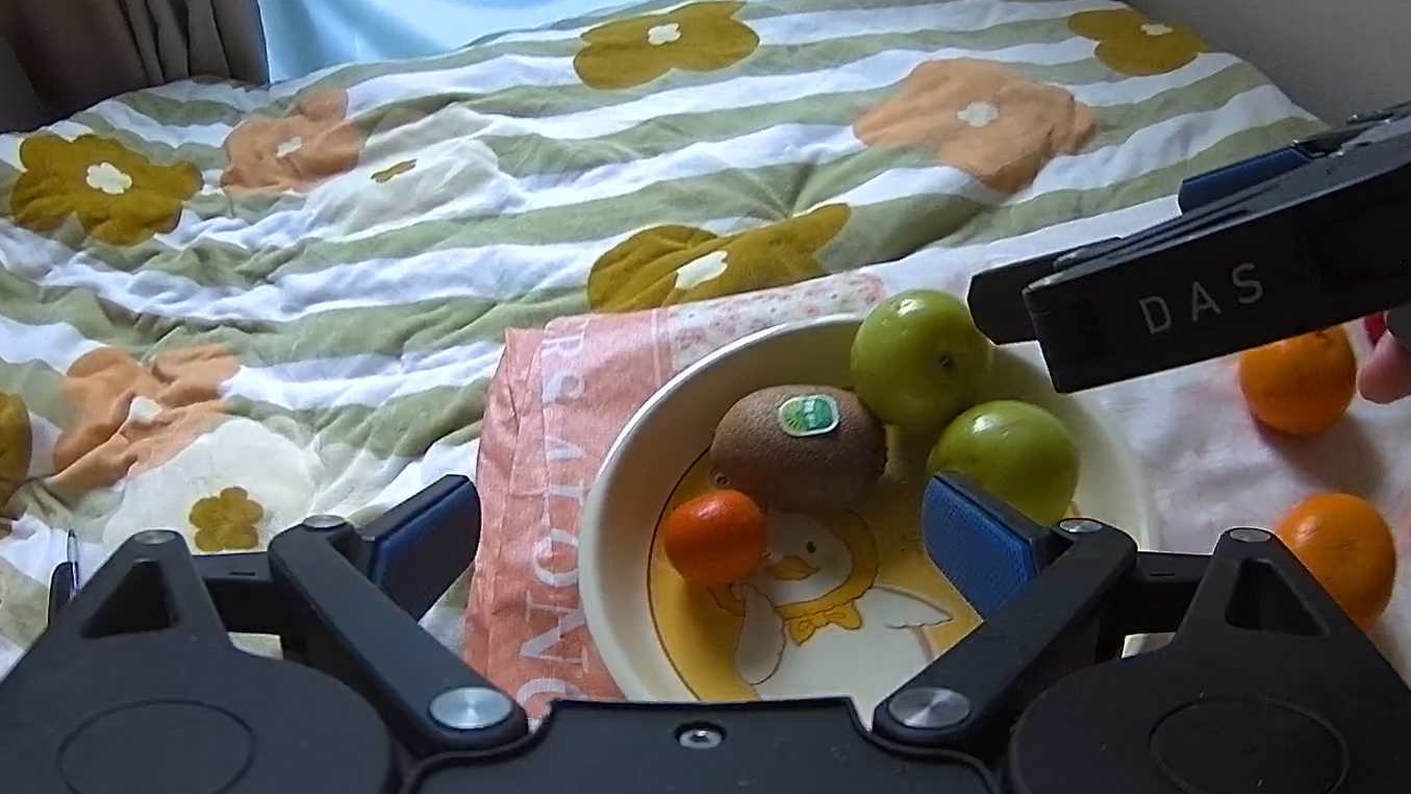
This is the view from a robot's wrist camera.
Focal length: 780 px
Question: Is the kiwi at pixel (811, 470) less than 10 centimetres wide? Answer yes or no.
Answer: Yes

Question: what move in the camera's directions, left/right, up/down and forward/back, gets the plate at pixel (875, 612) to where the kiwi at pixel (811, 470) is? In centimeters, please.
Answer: left by 2.1, up by 4.8, forward by 1.8

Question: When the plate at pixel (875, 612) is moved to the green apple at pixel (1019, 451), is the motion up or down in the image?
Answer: up

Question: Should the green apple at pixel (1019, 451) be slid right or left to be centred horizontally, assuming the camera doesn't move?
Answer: left

